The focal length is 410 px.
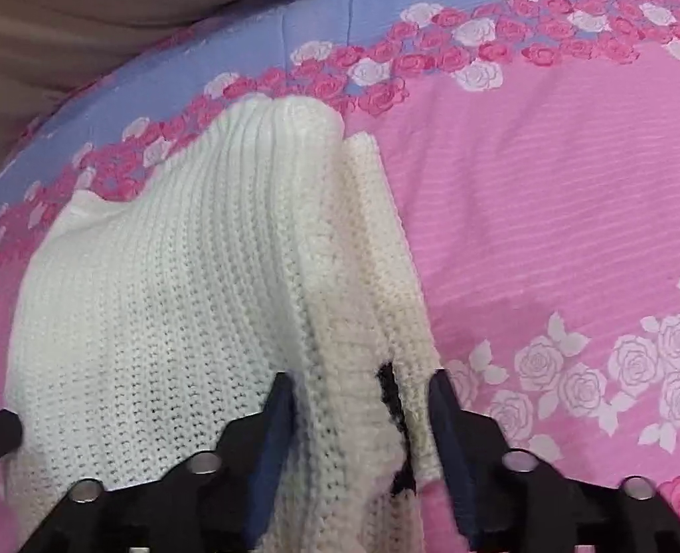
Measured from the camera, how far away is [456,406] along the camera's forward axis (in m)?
0.097

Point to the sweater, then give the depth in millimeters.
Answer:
(174, 316), 151 millimeters

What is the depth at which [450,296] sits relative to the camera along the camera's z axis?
185mm

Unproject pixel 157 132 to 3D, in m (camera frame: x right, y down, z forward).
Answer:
(-0.175, -0.136, 0.348)

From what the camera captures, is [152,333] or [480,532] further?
[152,333]

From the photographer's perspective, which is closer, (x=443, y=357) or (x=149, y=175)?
(x=443, y=357)

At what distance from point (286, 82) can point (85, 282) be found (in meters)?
0.230

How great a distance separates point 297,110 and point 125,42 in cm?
51.2

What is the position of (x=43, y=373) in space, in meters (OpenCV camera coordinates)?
(-0.141, 0.044, 0.154)

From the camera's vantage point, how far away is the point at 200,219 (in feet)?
0.537

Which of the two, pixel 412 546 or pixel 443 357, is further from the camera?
pixel 443 357

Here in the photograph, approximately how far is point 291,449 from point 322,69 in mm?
292

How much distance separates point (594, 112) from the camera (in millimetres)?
209

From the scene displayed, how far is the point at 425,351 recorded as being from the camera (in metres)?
0.152

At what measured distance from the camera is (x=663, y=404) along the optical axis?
13.0 centimetres

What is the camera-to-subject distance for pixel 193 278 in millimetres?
154

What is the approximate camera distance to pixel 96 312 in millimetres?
162

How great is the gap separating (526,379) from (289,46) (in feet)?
1.115
